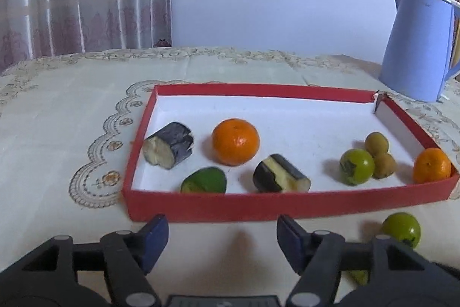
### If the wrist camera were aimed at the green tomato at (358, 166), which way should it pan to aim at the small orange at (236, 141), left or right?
left

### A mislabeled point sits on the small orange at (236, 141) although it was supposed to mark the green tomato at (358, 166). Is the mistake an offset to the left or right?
left

